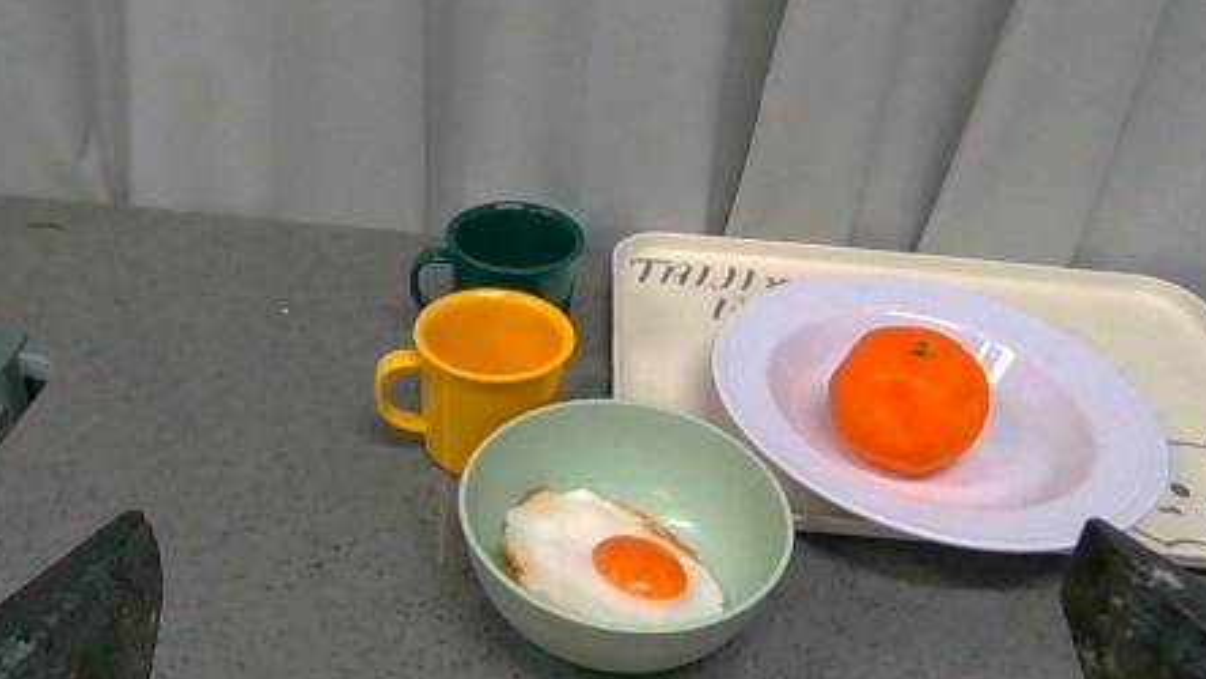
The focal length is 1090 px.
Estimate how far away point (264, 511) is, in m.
0.51
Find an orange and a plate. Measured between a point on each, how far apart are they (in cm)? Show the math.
Orange: at (905, 392), depth ~ 52.0 cm
Plate: at (1068, 449), depth ~ 56.5 cm
Gap across the image ~ 10.8 cm
Depth gap = 56.5 - 52.0 = 4.5 cm
Straight-line distance = sqrt(gap across the image**2 + depth gap**2) = sqrt(10.8**2 + 4.5**2) = 11.7 cm
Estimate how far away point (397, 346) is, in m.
0.64
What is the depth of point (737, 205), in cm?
71.1
